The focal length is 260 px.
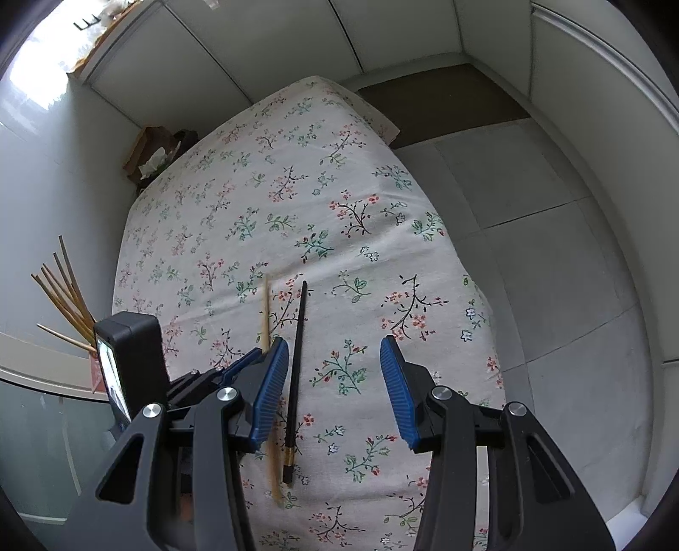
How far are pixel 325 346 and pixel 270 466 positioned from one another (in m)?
0.14

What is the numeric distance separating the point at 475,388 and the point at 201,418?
0.589ft

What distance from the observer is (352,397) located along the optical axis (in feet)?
0.65

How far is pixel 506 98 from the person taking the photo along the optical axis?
1.829 feet

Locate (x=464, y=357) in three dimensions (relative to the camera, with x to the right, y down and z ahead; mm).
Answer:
(97, 58, 174)

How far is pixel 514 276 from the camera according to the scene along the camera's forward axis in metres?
0.45

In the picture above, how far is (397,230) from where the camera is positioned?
0.23 m

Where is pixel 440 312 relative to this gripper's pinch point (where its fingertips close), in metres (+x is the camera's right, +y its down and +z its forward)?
(0.081, -0.012, 0.063)

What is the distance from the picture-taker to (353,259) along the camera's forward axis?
0.24 metres

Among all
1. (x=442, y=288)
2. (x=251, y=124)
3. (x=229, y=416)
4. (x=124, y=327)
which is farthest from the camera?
(x=251, y=124)

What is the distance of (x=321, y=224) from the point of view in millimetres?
267

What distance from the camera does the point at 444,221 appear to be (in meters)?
0.54

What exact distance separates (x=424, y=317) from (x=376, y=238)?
87mm

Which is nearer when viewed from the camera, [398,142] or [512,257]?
[512,257]

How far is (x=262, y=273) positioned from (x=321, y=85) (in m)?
0.34

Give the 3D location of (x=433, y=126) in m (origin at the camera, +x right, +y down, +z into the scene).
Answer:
(0.286, -0.447, 0.625)

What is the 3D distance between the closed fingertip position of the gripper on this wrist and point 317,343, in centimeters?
10.1

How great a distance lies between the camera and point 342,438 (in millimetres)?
190

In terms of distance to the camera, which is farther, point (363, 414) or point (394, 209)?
point (394, 209)

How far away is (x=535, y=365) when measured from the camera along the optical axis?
1.247ft

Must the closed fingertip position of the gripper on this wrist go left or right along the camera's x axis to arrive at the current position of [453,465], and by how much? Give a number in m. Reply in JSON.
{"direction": "right", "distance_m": 0.027}

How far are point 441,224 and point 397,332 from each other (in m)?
0.11

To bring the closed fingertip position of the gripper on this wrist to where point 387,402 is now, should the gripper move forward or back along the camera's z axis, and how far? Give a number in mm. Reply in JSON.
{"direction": "forward", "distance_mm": 57}

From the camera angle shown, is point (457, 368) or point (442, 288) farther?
point (442, 288)

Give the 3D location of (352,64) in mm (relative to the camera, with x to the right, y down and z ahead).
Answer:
(60, -735, 659)

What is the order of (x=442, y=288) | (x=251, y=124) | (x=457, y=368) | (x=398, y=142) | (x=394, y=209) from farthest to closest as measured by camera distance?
(x=398, y=142), (x=251, y=124), (x=394, y=209), (x=442, y=288), (x=457, y=368)

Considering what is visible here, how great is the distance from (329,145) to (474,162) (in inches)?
17.99
